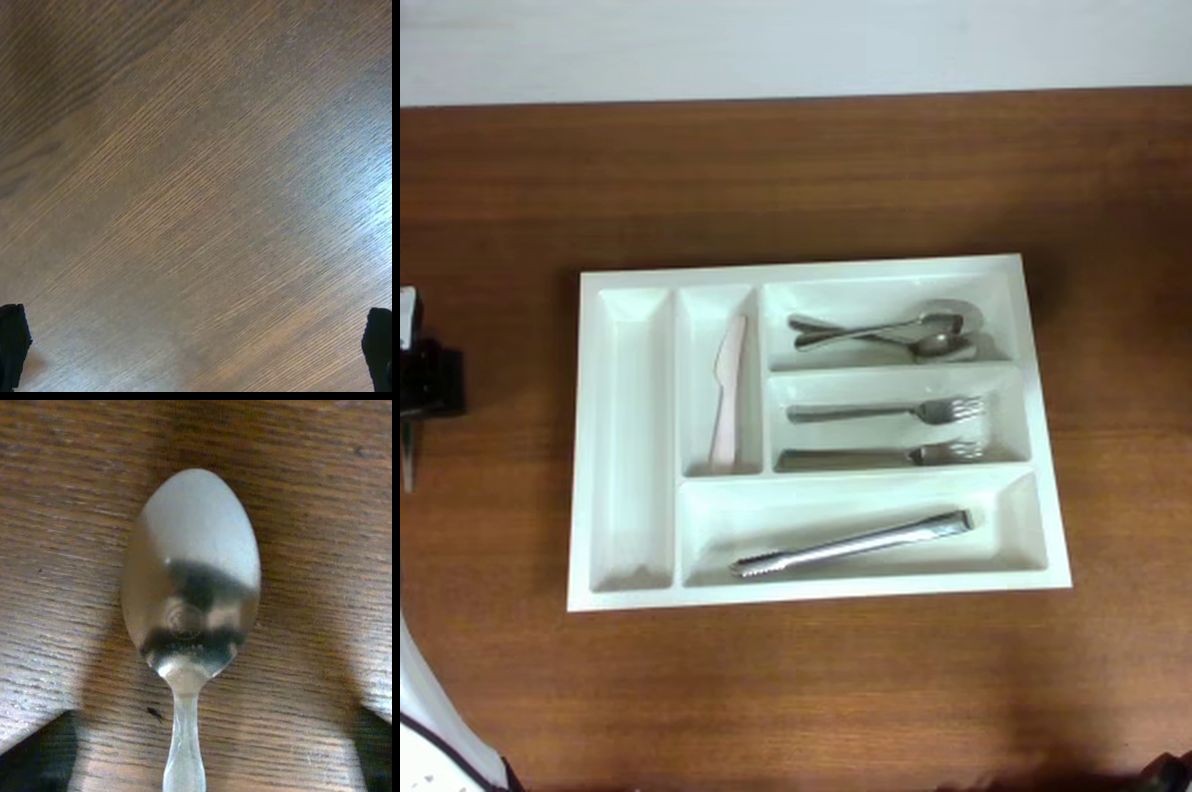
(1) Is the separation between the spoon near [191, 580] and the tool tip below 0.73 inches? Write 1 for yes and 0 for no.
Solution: 0
